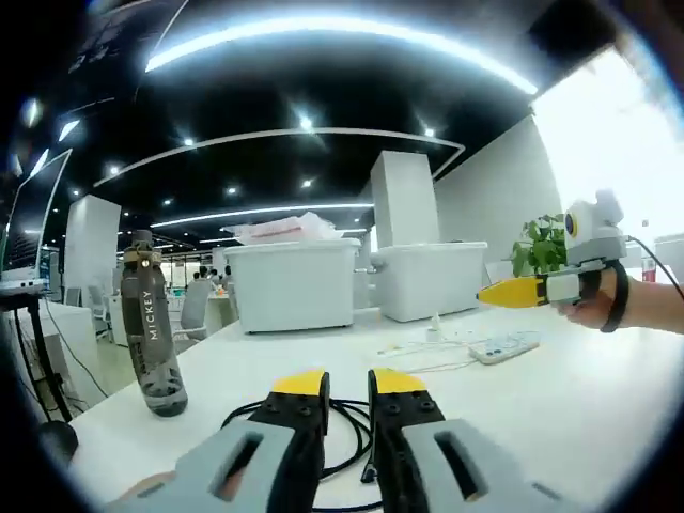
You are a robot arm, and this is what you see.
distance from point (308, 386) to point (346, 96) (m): 2.86
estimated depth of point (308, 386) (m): 0.08
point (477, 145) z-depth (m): 2.85
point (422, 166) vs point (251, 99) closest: point (251, 99)
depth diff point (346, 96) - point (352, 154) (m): -1.30
